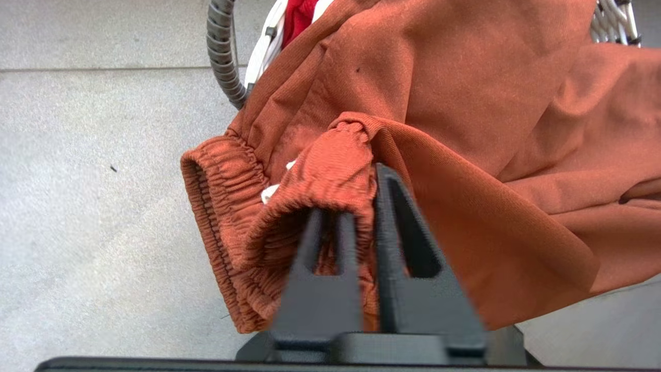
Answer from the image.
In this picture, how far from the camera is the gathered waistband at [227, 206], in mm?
208 mm
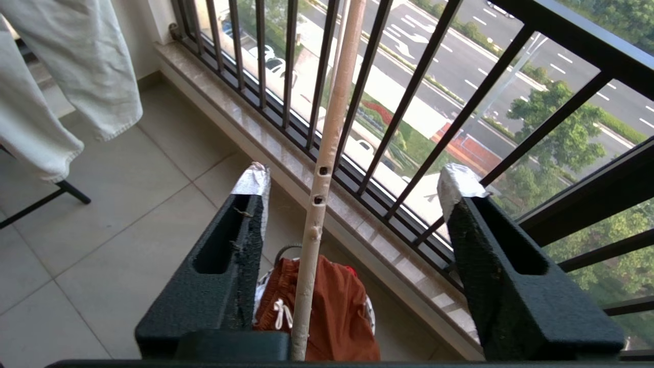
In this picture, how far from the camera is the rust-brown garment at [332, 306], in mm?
864 mm
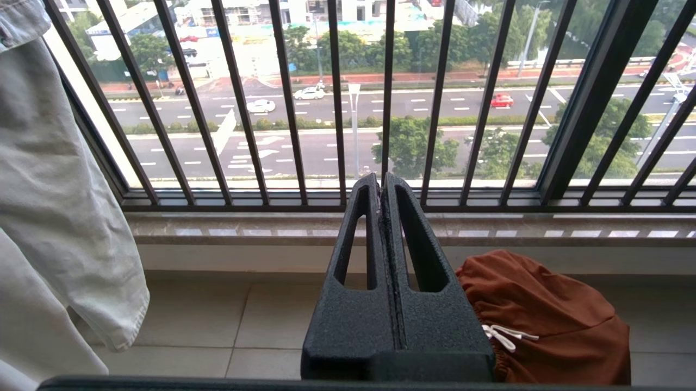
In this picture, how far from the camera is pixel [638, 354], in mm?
1070 mm
